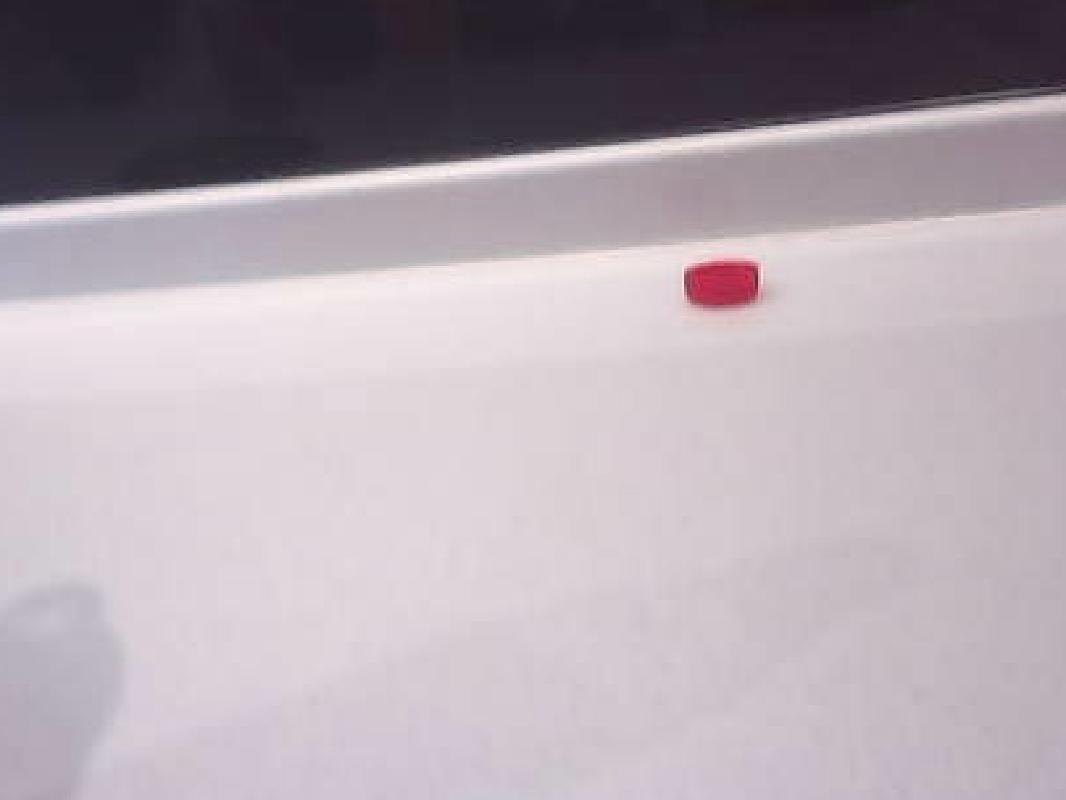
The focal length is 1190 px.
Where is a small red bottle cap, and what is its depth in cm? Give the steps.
Position in the image: (722, 282)
Edge pixels: (683, 284), (761, 284)
Size in pixels = 761 - 683 = 78 px
Real size ≈ 3.5 cm
Distance from the camera = focal length × real size / size in pixels = 1190 × 3.5 / 78 = 53.4 cm
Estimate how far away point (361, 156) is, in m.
0.652
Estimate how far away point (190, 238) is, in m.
0.645
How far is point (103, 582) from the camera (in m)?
0.378
